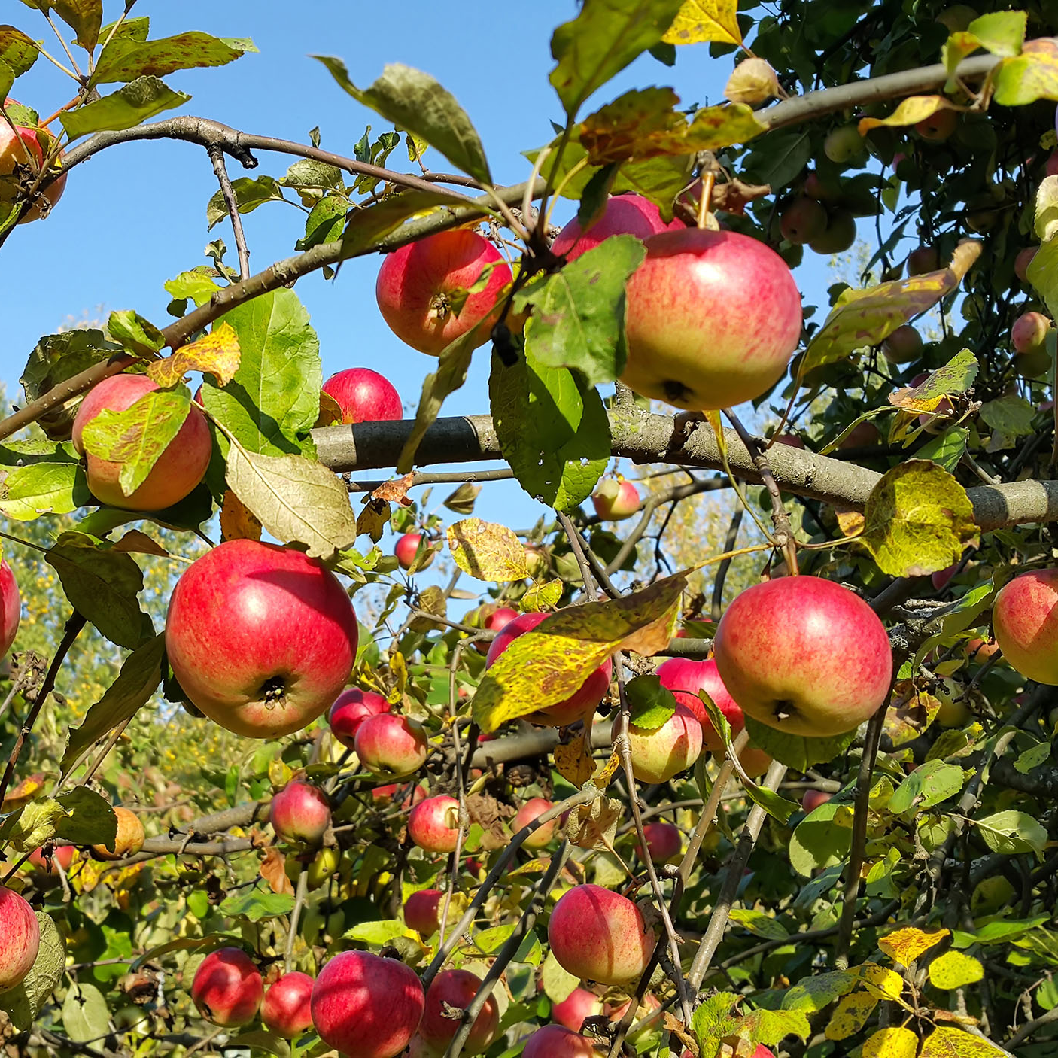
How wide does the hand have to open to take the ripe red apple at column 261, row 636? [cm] 6.8
